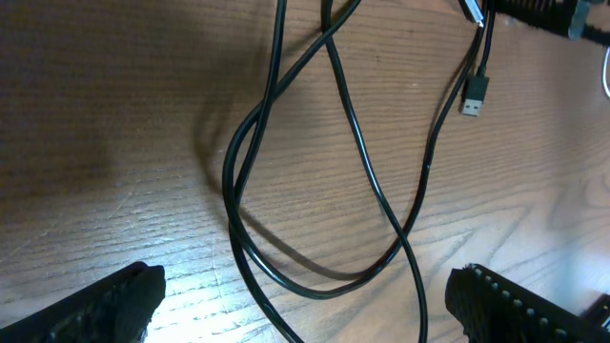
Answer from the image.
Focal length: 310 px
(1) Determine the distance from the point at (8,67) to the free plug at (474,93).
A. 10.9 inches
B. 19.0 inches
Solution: A.
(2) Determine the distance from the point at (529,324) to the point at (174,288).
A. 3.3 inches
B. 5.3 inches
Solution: B.
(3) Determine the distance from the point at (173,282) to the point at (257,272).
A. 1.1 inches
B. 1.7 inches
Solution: B.
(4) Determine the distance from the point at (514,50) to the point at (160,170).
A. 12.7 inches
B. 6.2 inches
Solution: A.
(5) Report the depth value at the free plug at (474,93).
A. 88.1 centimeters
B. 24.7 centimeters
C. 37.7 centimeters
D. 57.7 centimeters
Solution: B.
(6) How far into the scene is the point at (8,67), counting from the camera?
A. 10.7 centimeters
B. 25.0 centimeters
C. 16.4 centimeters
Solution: A.
